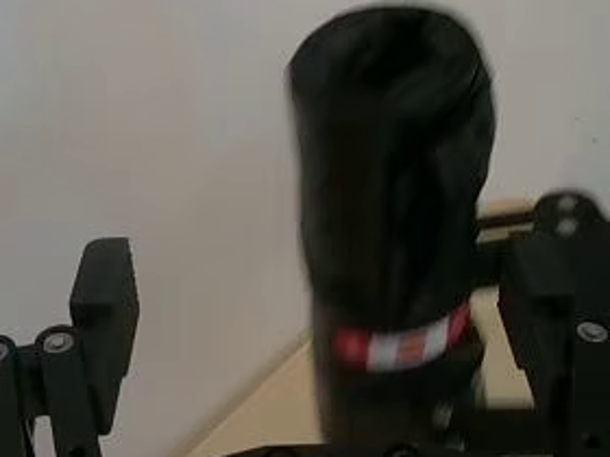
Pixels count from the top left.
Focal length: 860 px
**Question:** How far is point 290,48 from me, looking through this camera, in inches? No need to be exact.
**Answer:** 15 inches

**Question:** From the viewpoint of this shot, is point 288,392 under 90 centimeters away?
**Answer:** Yes

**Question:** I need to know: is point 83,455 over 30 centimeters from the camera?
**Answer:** No

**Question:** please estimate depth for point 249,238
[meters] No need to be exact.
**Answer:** 0.41 meters

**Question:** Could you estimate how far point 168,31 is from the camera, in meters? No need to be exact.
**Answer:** 0.31 meters

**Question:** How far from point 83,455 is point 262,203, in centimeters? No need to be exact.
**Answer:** 27 centimeters

